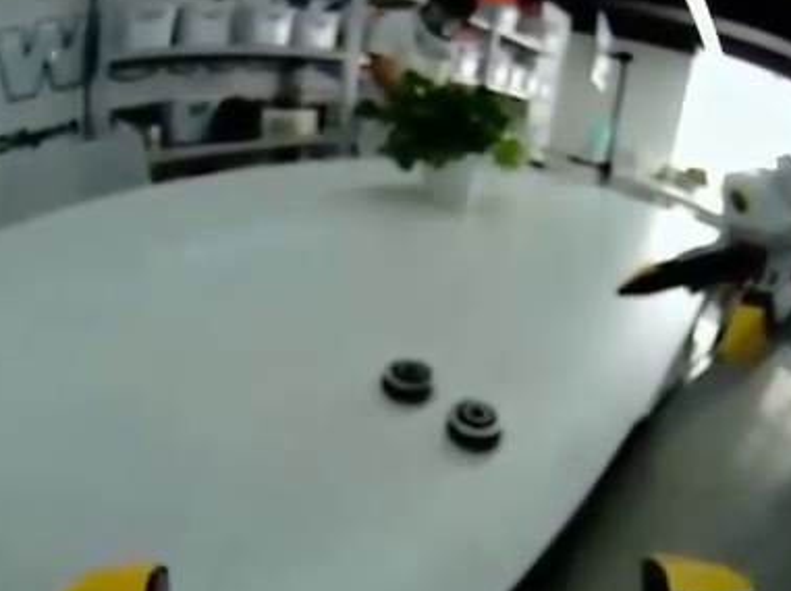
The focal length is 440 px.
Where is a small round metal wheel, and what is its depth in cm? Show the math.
Location: (474, 421)
Endpoints: (447, 426), (499, 426)
Size in the image = 499 − 447 = 52 px
Real size ≈ 3.9 cm
Distance from the camera = focal length × real size / size in the image = 440 × 3.9 / 52 = 33.0 cm
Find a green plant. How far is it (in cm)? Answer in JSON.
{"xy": [441, 123], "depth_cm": 82.6}
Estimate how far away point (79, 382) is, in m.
0.328
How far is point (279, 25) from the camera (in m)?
1.763
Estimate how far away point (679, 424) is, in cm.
32.0
